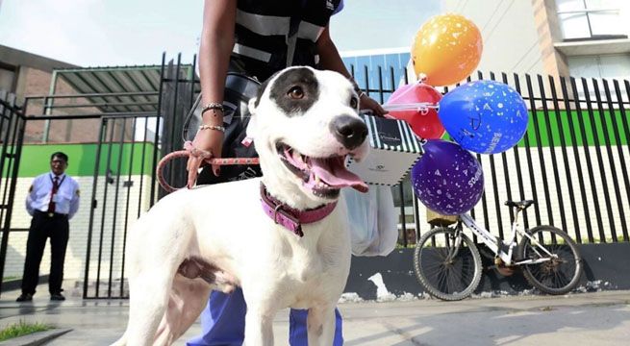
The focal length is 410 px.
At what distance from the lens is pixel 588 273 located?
5.07 m

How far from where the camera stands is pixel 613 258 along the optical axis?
508 centimetres

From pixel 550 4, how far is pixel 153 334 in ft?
44.7

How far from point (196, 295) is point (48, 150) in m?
10.1

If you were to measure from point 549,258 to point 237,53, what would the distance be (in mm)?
4581

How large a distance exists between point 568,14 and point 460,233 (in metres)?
10.3

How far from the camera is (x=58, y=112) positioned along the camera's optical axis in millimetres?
13938

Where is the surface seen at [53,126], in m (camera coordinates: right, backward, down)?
(-8.75, -13.77, -1.56)

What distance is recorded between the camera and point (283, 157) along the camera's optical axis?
1.29 meters

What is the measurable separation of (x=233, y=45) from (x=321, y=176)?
89 centimetres

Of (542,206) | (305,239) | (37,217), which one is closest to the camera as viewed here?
(305,239)

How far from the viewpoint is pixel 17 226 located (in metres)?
9.96

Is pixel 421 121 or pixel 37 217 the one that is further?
pixel 37 217

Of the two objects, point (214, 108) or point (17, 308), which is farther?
point (17, 308)

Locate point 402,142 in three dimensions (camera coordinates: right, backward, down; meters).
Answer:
(0.36, -1.71, -0.13)

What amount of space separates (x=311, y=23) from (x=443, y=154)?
3.48 ft

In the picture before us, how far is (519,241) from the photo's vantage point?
5148 millimetres

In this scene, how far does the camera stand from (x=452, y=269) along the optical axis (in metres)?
4.95

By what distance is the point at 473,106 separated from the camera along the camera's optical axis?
2234 millimetres

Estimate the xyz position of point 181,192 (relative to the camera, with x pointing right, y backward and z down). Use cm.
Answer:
(-56, -172, 8)

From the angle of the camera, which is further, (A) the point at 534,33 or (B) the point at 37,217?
(A) the point at 534,33

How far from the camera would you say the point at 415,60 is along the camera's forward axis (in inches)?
113

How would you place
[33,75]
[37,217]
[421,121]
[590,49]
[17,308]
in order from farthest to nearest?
[33,75], [590,49], [37,217], [17,308], [421,121]
